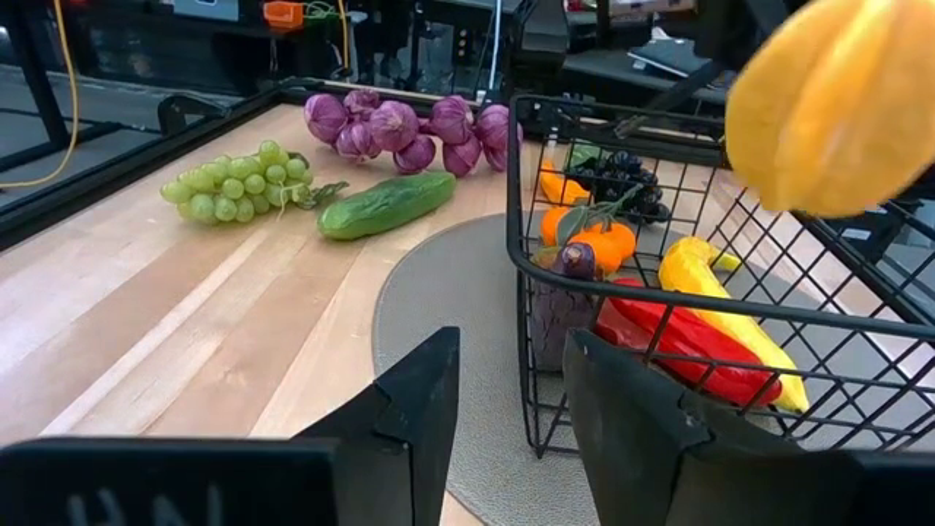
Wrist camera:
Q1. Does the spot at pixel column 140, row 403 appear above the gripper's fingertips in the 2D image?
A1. no

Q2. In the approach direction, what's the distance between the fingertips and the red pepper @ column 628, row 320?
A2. 18.0cm

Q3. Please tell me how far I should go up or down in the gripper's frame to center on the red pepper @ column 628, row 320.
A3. down by 8.2cm

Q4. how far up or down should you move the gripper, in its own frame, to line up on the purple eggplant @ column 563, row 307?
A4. down by 5.9cm

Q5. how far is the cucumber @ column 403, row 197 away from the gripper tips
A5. 34.6cm

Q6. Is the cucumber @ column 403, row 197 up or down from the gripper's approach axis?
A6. down

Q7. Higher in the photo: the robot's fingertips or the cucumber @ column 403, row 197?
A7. the cucumber @ column 403, row 197

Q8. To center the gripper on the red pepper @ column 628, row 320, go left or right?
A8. right

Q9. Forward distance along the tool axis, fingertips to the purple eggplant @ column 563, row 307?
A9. 15.1cm

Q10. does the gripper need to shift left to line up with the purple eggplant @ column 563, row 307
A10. no

